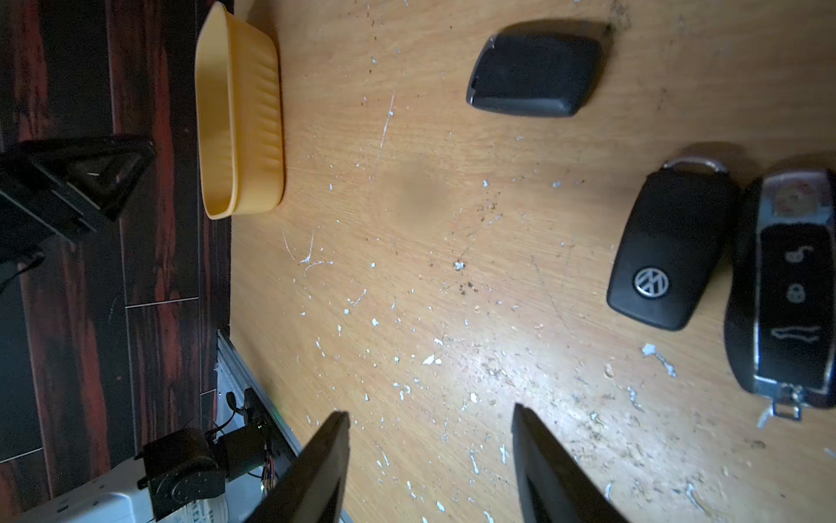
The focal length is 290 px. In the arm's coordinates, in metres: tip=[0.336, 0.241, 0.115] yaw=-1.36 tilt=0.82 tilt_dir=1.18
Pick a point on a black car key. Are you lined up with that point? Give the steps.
Black car key: pixel (683, 209)
Where the gripper would land, going straight down: (545, 344)
Error right in the image ≈ 0.061 m
Error up in the image ≈ 0.070 m
Image right, in the arm's axes = (cos(yaw), sin(yaw)) = (cos(-1.36), sin(-1.36)) = (0.209, -0.978)
Image up, in the arm's axes = (-sin(yaw), cos(yaw)) = (0.978, 0.209)
Move = error right × image right + error up × image up = 0.061 × (0.209, -0.978) + 0.070 × (0.978, 0.209) = (0.081, -0.045) m
Target = tip + move = (0.336, 0.241) + (0.081, -0.045) = (0.417, 0.196) m
Length of the move = √(0.081² + (-0.045)²) = 0.093 m
Lined up (within 0.02 m)? 0.093 ≥ 0.02, so no
